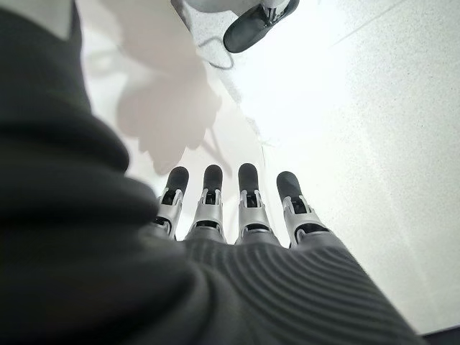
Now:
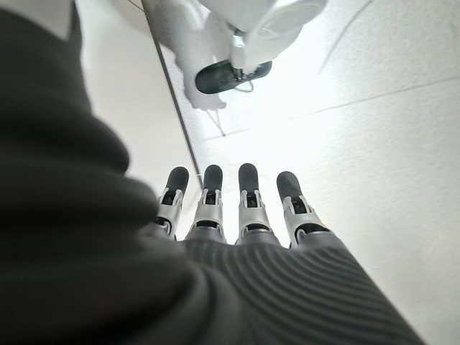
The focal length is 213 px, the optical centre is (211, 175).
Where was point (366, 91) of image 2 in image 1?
out of view
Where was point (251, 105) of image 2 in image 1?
[288, 46]
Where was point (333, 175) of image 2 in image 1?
[391, 88]
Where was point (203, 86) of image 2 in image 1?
[233, 44]
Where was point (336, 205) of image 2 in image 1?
[400, 118]
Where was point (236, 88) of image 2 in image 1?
[267, 35]
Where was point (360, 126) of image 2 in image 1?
[407, 27]
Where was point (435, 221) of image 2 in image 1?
out of view
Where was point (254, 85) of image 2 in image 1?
[286, 25]
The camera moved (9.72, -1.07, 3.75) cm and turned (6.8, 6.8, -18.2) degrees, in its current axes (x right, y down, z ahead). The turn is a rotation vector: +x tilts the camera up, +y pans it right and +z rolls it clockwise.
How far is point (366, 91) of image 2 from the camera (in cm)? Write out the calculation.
Match in image 1: out of view, so can't triangulate
Estimated depth ≈ 47.1 cm
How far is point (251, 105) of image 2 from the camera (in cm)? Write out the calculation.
Match in image 1: (288, 46)
Lens distortion: small
With the camera's turn undone = (288, 46) rotated by (-6.8, -6.8, 18.2) degrees = (286, 106)
Shift in x = 286 - 251 = 35 px
Pixels from centre = 286 - 211 = 75 px
Depth = (focal length × move right - pixels from centre × move ahead) / shift = (213 × 9.72 - 75 × 3.75) / 35 = (2070.36 - 281.25) / 35 = 1789.11 / 35 = 51.1 cm
